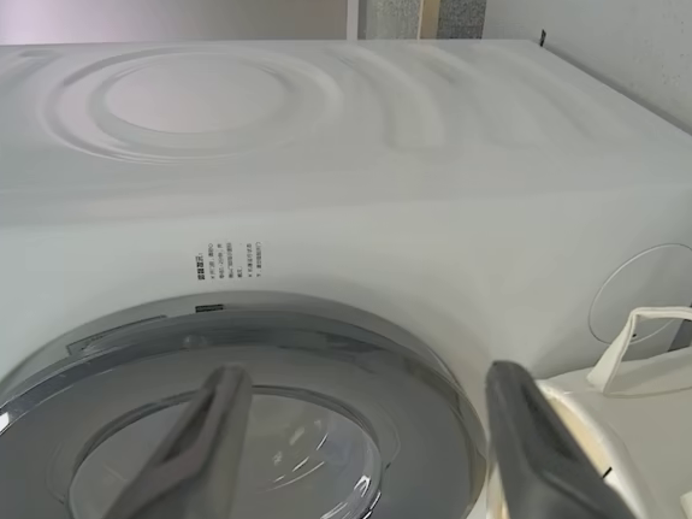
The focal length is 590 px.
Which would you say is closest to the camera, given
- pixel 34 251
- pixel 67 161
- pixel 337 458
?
pixel 34 251

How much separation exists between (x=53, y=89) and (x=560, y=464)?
0.621m

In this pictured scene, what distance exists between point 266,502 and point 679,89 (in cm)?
61.9

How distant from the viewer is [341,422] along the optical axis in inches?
21.75

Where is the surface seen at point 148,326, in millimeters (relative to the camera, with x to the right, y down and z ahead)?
(-139, 48, 420)

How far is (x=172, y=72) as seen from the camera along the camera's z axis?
63.7cm

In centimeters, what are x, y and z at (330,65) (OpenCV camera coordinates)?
(-1.8, -22.0, 68.7)

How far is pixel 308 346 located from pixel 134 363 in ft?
0.405

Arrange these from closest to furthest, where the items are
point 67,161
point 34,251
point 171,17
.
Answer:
point 34,251 → point 67,161 → point 171,17

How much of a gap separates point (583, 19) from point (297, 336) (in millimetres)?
583

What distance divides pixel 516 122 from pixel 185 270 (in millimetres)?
341

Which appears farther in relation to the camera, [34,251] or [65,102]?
[65,102]

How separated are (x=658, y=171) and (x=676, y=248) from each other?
7.4 cm

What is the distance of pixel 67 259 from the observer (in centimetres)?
40.7

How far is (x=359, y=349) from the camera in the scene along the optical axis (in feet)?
1.459

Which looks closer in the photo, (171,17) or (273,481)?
(273,481)

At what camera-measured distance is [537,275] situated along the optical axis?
1.629 feet

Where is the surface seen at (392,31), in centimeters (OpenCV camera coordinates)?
(8.3, -40.3, 106.9)

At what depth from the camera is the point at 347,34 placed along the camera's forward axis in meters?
1.259

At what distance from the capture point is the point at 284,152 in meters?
0.492

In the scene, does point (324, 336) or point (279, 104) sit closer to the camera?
point (324, 336)

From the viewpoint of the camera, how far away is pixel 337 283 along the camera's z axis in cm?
46.0

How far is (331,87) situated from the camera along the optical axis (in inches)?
24.61
